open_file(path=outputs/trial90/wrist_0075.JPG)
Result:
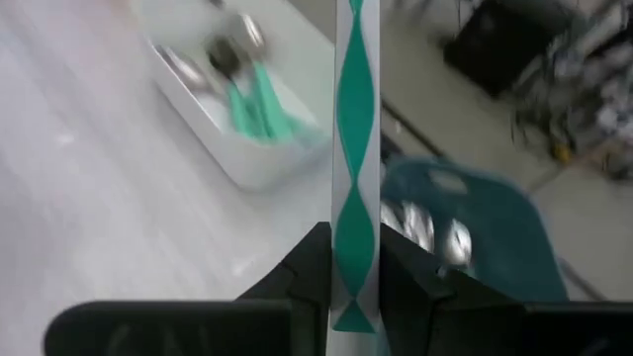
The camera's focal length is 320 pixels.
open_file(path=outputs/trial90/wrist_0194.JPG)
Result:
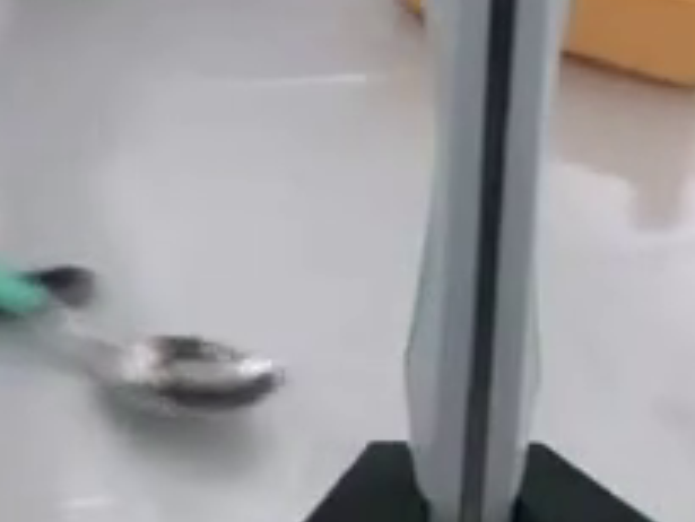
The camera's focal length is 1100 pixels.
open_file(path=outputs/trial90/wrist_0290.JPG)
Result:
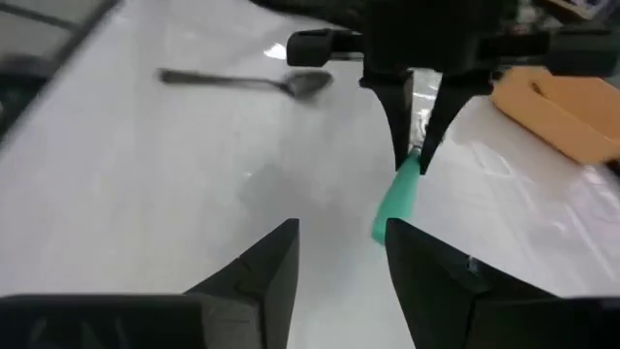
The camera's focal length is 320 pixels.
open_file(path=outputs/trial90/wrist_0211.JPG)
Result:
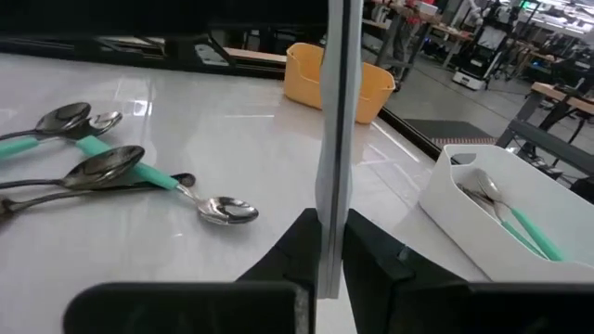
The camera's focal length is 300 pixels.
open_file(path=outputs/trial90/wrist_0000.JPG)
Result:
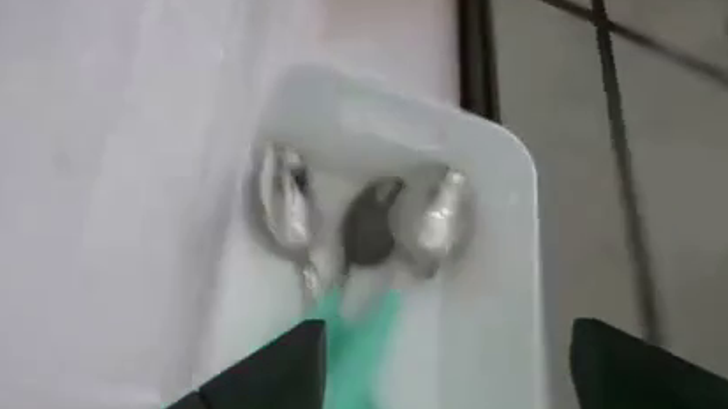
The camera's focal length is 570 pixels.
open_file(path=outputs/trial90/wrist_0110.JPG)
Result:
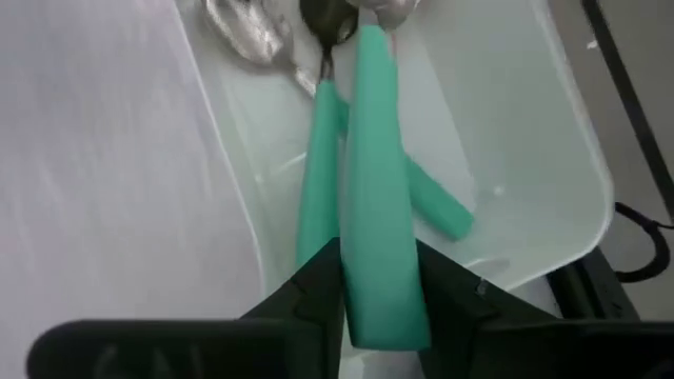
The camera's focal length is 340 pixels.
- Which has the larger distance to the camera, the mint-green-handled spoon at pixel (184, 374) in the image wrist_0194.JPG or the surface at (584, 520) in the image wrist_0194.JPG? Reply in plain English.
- The mint-green-handled spoon at pixel (184, 374) in the image wrist_0194.JPG sits farther back.
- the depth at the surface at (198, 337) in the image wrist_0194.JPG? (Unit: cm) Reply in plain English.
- I'd estimate 35.5cm.
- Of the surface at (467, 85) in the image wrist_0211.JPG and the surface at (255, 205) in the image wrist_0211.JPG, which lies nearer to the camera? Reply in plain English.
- The surface at (255, 205) in the image wrist_0211.JPG, it seems.
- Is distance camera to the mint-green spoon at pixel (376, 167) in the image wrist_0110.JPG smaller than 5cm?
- No
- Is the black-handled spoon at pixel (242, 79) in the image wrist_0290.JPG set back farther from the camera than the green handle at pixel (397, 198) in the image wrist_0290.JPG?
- Yes
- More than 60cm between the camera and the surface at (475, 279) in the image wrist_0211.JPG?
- No
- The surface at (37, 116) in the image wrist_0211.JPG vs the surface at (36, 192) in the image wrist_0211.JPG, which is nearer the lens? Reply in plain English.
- The surface at (36, 192) in the image wrist_0211.JPG, I think.
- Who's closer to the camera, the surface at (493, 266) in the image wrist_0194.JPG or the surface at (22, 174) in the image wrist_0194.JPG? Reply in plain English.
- The surface at (493, 266) in the image wrist_0194.JPG is the nearer one.
